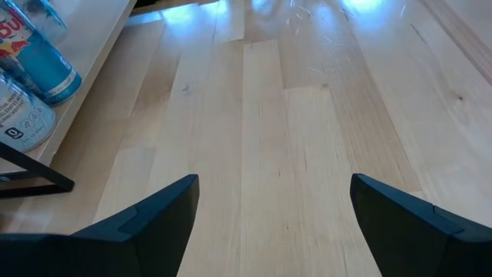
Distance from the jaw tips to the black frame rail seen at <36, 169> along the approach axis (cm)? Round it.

10

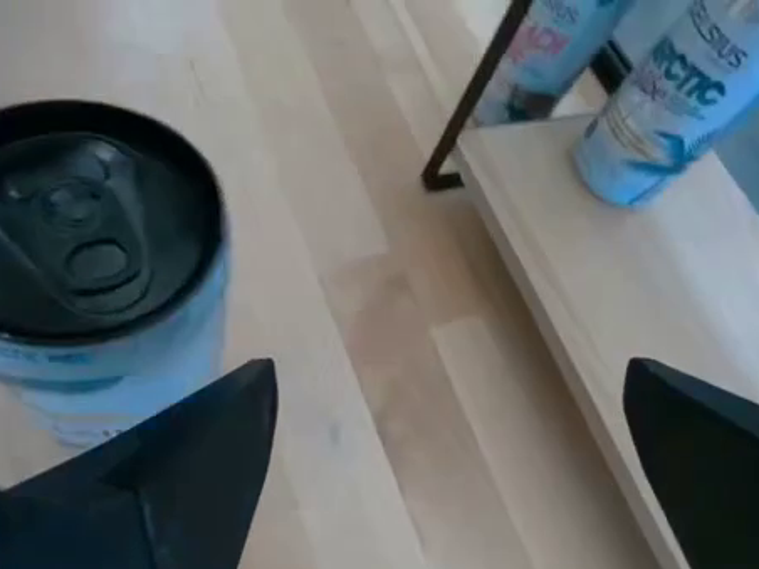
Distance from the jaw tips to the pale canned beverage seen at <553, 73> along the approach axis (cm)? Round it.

27

